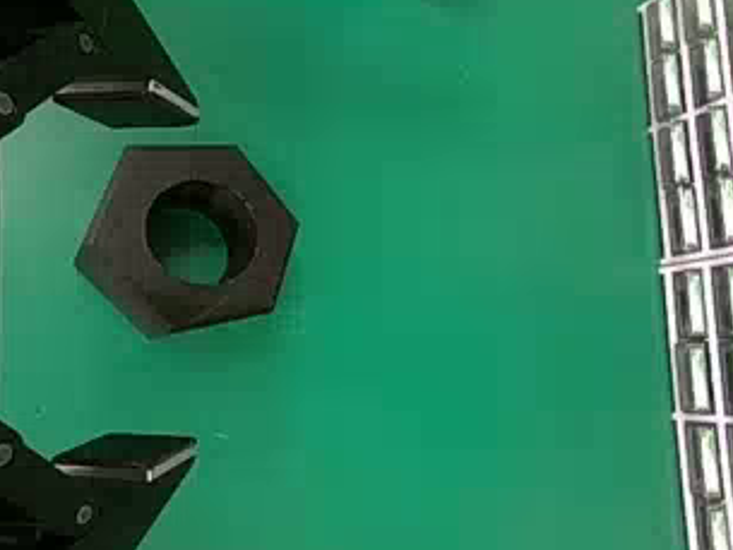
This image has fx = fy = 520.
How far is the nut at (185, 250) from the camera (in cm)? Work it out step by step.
True size ~ 8.5 cm
Endpoints: (185, 147), (185, 330)
Size in the image = 330 - 147 = 183 px
Distance = focal length * true size / size in the image = 520 * 8.5 / 183 = 24.2 cm
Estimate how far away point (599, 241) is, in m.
0.522
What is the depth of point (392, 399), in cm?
35.2
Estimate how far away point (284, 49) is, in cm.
33.7
